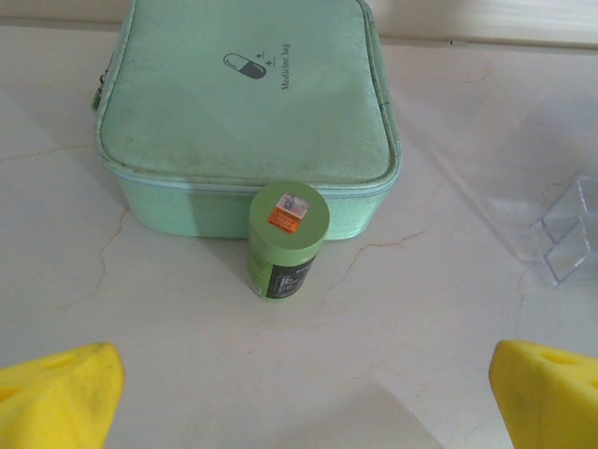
### Is the large mint-green fabric case seen at (231,95) located up or down from the small green bottle, as seen in the picture?
Up.

### Looking at this image, would you say the large mint-green fabric case seen at (231,95) sits to the right of the gripper? Return a boolean.
False

